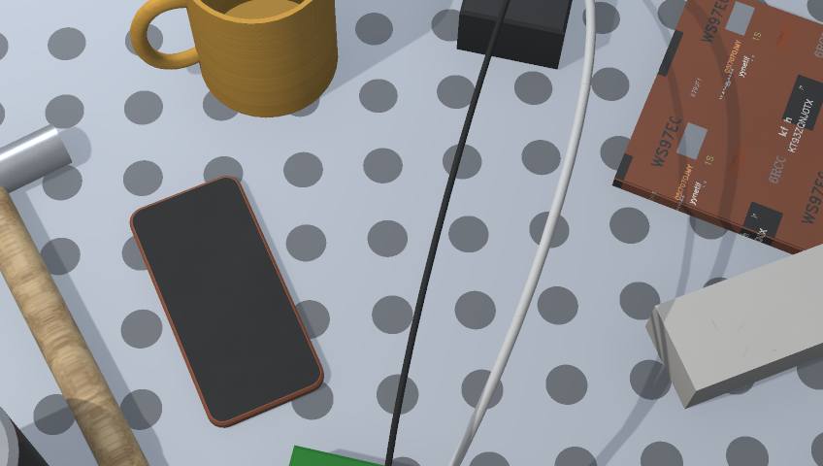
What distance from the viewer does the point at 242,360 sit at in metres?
0.858

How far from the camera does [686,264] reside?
2.938 ft

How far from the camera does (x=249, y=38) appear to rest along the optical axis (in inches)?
33.22

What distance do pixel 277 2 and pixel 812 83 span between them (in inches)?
13.71

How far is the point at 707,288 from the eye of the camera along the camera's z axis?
0.851m

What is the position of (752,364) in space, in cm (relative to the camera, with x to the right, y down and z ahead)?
(19.3, 7.4, 83.3)

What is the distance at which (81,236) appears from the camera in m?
0.897

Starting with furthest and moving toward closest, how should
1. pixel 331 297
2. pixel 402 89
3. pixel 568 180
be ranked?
pixel 402 89
pixel 331 297
pixel 568 180

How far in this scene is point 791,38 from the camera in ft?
3.111

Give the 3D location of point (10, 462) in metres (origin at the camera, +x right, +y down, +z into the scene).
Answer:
(-0.199, 0.114, 0.729)

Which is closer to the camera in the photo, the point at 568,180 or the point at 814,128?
the point at 568,180

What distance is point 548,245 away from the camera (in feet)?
2.418

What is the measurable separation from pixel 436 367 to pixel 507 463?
0.070m

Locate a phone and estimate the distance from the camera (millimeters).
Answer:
[226,301], 873 millimeters

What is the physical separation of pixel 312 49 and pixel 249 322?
168mm

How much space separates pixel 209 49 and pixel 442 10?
0.560ft

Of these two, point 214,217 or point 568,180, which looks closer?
point 568,180

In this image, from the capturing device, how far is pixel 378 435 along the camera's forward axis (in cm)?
85.0
